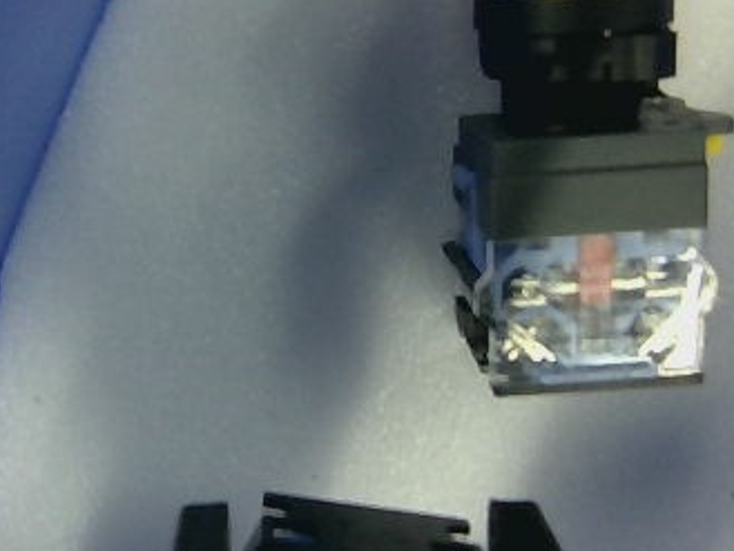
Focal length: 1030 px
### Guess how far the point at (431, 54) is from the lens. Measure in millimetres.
Approx. 186 millimetres

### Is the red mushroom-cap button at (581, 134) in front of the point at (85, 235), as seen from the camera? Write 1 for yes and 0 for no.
1

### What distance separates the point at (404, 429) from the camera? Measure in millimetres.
Approx. 202 millimetres

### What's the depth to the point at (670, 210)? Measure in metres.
Approx. 0.162 metres

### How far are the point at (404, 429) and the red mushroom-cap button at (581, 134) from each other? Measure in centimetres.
Approx. 7.1 centimetres

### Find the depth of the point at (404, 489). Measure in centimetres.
Approx. 20.5 centimetres

